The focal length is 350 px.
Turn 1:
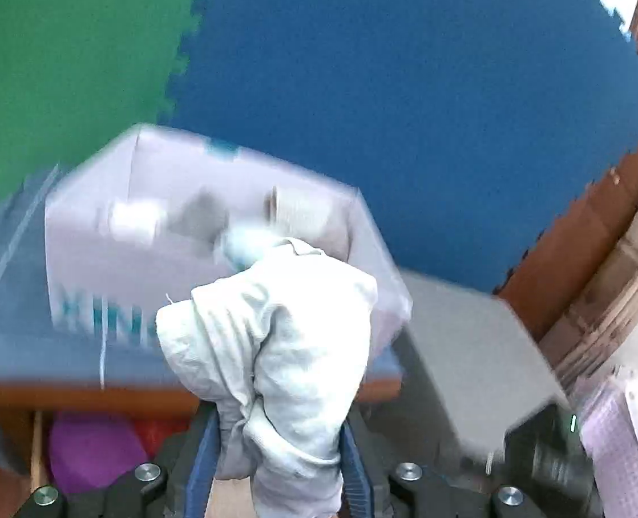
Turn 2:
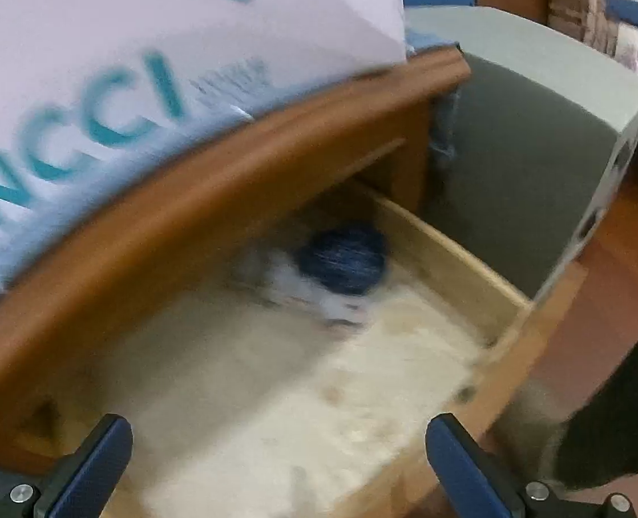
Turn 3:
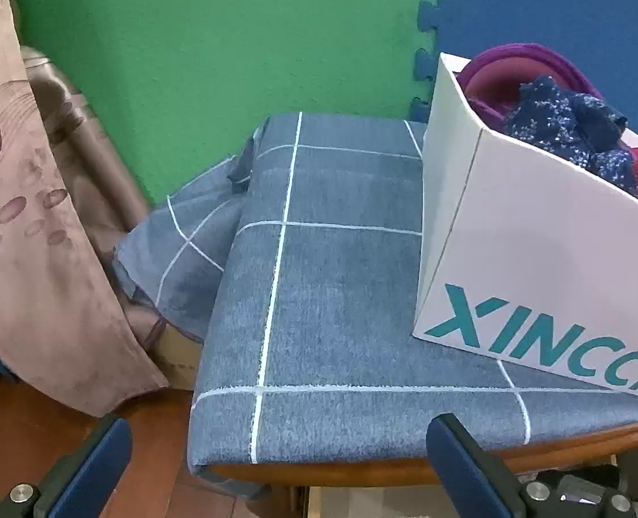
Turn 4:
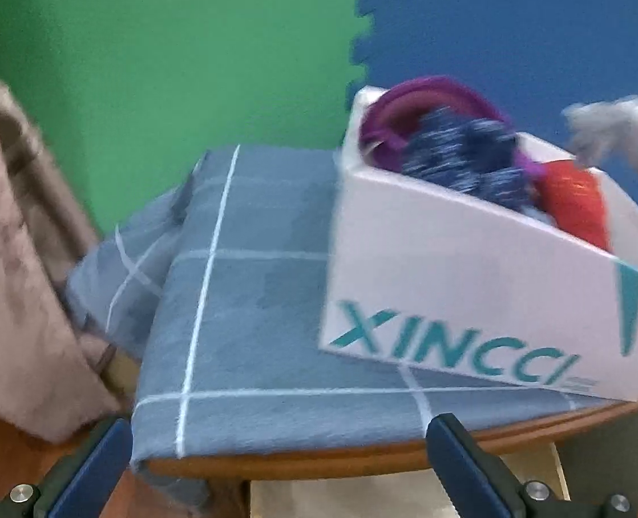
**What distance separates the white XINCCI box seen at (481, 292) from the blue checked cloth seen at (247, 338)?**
13.2 cm

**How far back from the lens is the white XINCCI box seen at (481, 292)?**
15.7 cm

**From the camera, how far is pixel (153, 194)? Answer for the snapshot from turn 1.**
40.9 cm

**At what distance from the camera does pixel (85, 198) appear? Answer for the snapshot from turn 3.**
50.4 cm

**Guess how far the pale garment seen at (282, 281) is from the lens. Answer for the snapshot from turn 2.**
32.5 cm

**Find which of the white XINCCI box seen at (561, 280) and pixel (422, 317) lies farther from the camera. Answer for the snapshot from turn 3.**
pixel (422, 317)

